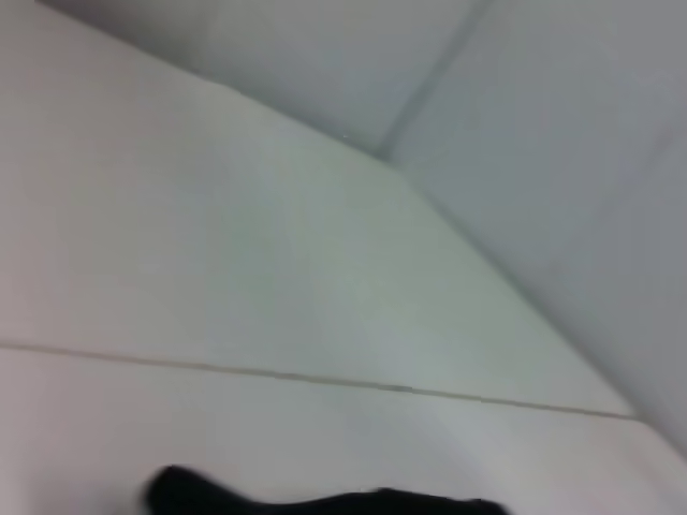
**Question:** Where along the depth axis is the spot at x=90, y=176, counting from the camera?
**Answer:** 18.3 in

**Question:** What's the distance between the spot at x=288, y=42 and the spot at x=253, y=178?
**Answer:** 15.2 in

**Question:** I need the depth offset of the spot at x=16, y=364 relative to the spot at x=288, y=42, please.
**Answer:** -26.8 in

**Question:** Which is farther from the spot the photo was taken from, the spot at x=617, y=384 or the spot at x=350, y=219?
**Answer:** the spot at x=617, y=384

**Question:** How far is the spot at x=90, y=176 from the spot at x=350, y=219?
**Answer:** 13.4 in

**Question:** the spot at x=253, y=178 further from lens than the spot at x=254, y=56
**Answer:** no

